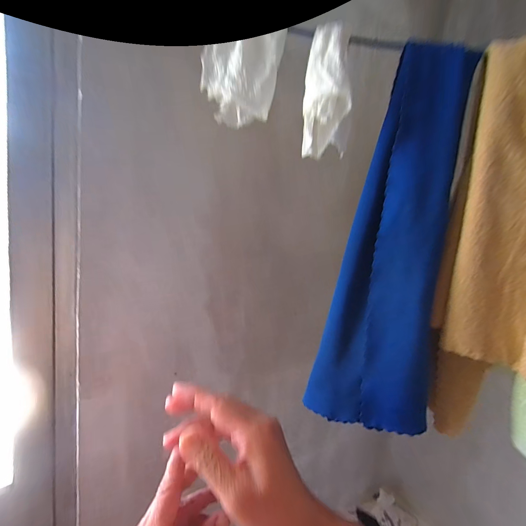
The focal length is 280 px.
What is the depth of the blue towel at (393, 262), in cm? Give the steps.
Edge pixels: (425, 41), (366, 428)
Real size ≈ 41.0 cm
Size in the image = √((425 - 366)² + (428 - 41)²) = 391 px
Distance = focal length × real size / size in the image = 280 × 41.0 / 391 = 29.4 cm
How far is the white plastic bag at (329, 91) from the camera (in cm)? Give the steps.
Edge pixels: (322, 25), (320, 157)
Real size ≈ 14.4 cm
Size in the image = √((322 - 320)² + (157 - 25)²) = 132 px
Distance = focal length × real size / size in the image = 280 × 14.4 / 132 = 30.5 cm
